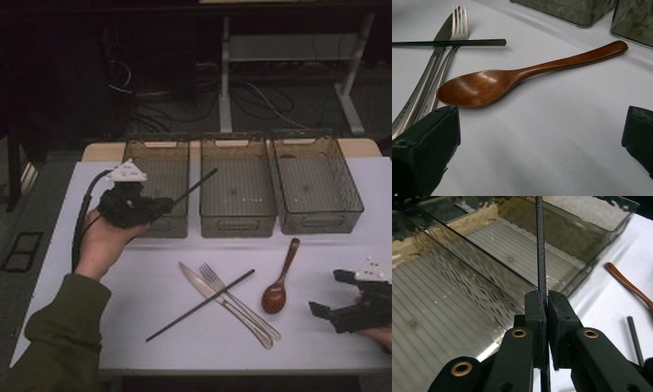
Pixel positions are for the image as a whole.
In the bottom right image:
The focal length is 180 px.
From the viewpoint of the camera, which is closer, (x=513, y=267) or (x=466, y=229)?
(x=513, y=267)

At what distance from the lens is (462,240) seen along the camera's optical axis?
23.5cm

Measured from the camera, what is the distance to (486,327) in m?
0.234

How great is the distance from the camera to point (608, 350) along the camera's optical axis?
6.1 cm

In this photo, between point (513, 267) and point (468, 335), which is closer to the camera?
point (468, 335)

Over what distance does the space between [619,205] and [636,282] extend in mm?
180

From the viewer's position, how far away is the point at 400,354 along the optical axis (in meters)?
0.206

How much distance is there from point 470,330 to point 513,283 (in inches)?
3.31

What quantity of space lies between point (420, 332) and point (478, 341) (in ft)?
0.241

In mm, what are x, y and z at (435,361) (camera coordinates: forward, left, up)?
(204, 99, -77)

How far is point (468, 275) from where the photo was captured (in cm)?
21.2

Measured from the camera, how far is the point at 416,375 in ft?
0.634

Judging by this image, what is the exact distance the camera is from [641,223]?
448 mm

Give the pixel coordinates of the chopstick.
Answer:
[541,257]

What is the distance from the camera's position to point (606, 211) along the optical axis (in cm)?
39.0

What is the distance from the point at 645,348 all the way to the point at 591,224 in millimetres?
198

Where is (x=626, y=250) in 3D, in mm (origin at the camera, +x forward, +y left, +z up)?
(368, -222, 93)
